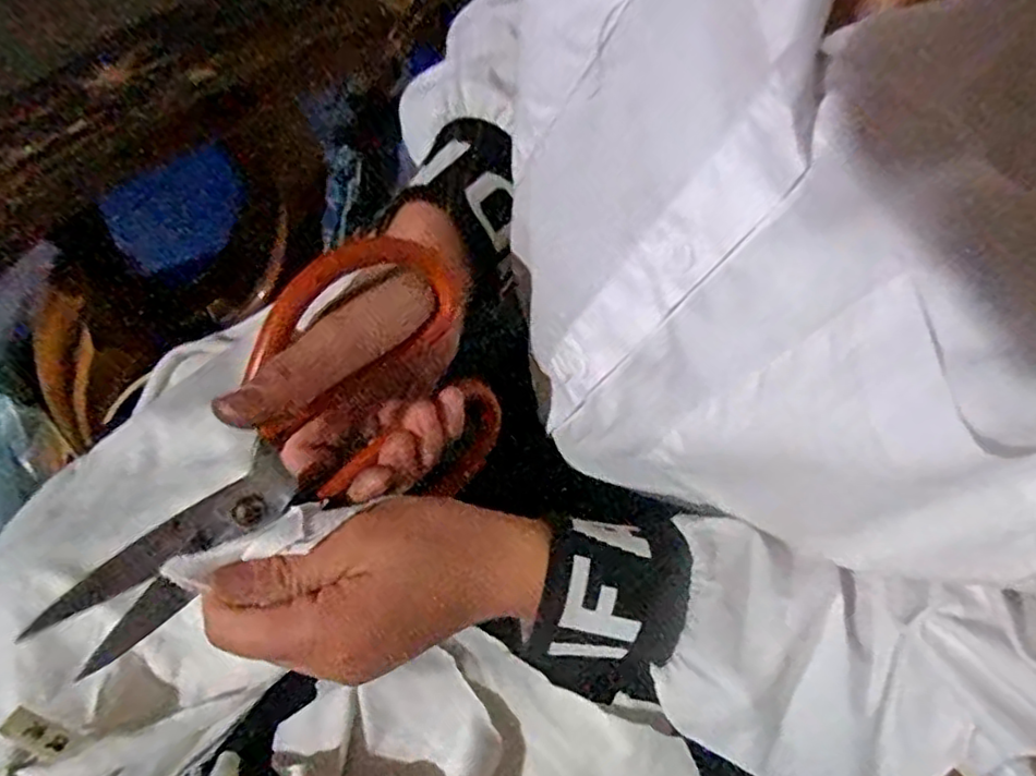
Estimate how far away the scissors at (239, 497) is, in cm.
27.1
